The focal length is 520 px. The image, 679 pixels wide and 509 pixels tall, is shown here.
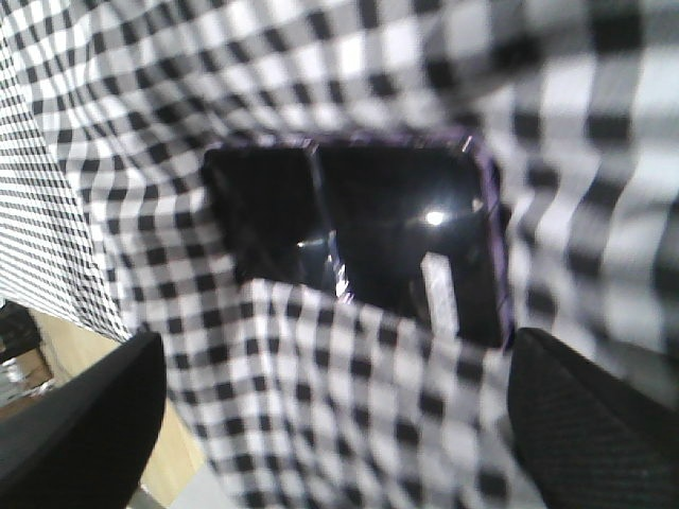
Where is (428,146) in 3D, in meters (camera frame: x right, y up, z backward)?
(0.029, 0.030, -0.171)

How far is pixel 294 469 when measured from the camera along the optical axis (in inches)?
10.67

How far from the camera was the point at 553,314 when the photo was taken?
159 mm

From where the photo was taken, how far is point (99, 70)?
0.26 meters

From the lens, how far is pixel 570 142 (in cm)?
13.0

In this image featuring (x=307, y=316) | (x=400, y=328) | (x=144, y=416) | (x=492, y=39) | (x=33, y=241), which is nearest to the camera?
(x=144, y=416)

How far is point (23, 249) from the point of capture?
0.84 m

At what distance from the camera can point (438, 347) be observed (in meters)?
0.20

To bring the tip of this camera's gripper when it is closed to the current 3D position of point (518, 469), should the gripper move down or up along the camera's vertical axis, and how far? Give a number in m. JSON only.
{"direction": "down", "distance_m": 0.050}

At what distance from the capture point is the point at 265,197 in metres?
0.25

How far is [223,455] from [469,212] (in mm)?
208

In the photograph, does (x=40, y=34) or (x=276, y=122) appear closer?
(x=276, y=122)

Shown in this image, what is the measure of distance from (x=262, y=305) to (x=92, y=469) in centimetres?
20.3

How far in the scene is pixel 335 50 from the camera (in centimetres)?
16.2

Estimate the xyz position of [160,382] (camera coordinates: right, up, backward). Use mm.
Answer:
(-39, -32, -115)

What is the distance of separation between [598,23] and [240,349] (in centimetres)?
23.8

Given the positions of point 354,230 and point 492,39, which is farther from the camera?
point 354,230

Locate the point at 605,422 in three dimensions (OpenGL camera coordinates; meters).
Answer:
(0.042, -0.029, -0.084)

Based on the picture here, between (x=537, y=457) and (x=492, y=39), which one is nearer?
(x=537, y=457)

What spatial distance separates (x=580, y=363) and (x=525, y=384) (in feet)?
0.05

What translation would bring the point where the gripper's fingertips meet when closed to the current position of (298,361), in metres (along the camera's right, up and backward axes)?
(-0.020, -0.031, -0.139)

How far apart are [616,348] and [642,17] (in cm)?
8.3

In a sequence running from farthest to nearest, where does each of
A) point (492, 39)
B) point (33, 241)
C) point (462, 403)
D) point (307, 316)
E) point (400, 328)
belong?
point (33, 241) > point (307, 316) > point (400, 328) > point (462, 403) > point (492, 39)

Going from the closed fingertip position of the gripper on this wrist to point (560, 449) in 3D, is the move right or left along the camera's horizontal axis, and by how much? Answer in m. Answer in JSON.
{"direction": "right", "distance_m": 0.041}

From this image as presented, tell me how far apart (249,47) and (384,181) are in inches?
2.63

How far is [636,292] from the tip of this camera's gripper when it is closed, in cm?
7.7

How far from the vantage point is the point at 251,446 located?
0.953 ft
